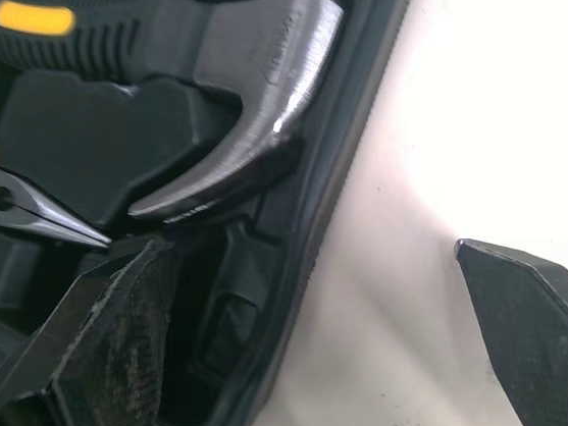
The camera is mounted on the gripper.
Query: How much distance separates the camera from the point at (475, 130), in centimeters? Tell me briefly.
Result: The point at (475, 130) is at a depth of 10.6 cm.
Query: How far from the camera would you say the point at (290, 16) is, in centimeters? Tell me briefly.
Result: The estimated depth of the point at (290, 16) from the camera is 9.2 cm.
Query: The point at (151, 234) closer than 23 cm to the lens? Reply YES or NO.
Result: YES.
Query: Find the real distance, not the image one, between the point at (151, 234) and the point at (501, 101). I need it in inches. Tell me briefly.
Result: Taking depth into account, the point at (151, 234) and the point at (501, 101) are 3.8 in apart.
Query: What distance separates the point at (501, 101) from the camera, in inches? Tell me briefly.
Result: Relative to the camera, the point at (501, 101) sits at a depth of 4.1 in.
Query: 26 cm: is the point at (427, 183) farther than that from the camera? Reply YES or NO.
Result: NO.
